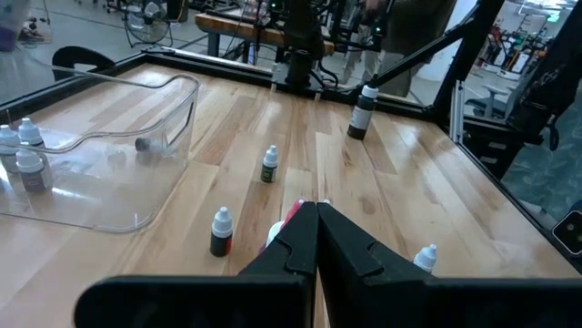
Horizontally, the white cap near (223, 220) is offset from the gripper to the left.
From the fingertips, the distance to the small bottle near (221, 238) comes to 16.6 cm.
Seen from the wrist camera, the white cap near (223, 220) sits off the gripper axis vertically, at 7.2 cm down.
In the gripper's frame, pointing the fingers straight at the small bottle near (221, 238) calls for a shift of 7.2 cm left and 8.9 cm down.
